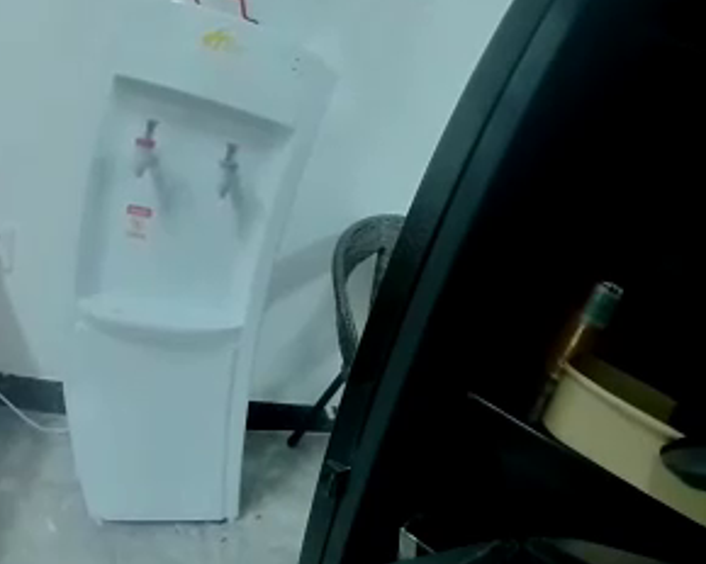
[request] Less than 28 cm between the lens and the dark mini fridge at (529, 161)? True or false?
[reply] True
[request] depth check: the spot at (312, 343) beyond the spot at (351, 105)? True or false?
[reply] True
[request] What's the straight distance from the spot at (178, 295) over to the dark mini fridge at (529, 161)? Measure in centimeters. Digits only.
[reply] 52.2
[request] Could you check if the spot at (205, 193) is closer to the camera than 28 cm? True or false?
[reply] False
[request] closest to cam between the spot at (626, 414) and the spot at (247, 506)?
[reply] spot at (626, 414)
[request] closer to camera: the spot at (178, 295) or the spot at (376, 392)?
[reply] spot at (376, 392)
